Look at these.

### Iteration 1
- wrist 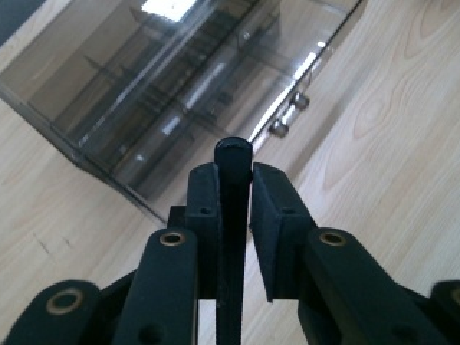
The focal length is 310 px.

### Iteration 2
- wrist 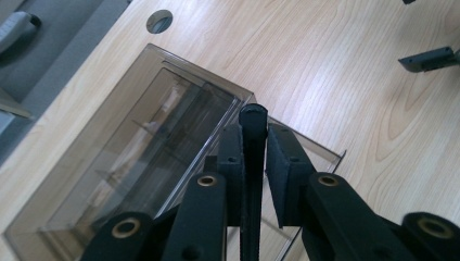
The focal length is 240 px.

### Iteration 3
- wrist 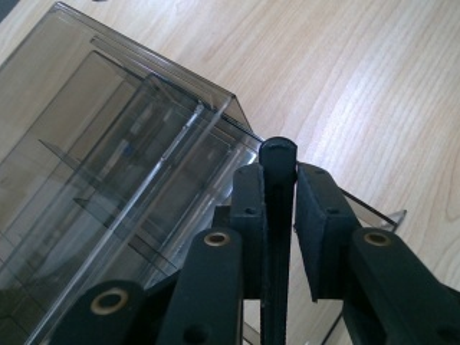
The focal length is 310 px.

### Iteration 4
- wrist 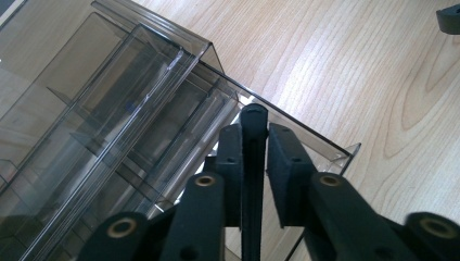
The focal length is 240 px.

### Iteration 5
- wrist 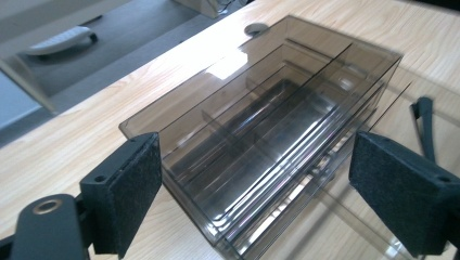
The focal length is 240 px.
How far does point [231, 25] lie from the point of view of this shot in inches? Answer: About 18.4 inches.
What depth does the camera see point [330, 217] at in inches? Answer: About 9.3 inches.
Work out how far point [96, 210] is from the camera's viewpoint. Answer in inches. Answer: About 2.4 inches.
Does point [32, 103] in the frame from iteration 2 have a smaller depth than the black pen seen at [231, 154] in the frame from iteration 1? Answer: No.
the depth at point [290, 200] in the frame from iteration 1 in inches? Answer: About 3.3 inches.
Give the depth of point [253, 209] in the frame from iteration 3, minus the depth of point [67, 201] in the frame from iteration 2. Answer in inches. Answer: -6.9 inches.
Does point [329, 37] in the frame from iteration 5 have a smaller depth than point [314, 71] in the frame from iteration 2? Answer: Yes.
